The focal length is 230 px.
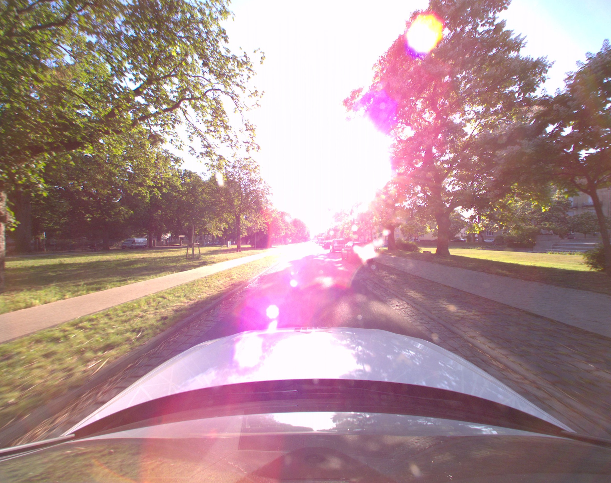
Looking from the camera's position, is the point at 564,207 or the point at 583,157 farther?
the point at 564,207

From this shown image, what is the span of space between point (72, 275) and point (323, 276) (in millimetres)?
10083

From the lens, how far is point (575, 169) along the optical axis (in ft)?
28.3

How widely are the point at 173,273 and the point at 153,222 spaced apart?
3635 centimetres

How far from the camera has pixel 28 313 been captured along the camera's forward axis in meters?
4.56

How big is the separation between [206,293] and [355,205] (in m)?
35.9

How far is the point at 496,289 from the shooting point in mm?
6383

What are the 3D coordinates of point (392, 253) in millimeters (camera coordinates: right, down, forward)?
(7601, 1232, 21090)

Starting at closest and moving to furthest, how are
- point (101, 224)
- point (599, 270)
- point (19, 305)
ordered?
1. point (19, 305)
2. point (599, 270)
3. point (101, 224)

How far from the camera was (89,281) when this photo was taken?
751 cm

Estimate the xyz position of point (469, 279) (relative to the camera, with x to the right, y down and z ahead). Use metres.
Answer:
(5.67, 1.37, 8.14)

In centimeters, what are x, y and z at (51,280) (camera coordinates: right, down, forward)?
(-884, 137, 781)

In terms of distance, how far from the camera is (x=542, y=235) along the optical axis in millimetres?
46677

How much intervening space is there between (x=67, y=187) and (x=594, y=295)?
17.7 metres

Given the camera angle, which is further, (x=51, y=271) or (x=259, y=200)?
(x=259, y=200)

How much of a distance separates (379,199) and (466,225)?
25.0ft

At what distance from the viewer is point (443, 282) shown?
7.89m

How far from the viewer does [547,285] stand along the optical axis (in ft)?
21.5

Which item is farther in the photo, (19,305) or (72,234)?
(72,234)

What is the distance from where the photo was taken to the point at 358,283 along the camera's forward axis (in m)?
8.50

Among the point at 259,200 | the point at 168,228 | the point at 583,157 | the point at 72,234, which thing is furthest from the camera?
the point at 168,228

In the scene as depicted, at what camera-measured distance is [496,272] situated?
8.92m

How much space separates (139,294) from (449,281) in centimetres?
963
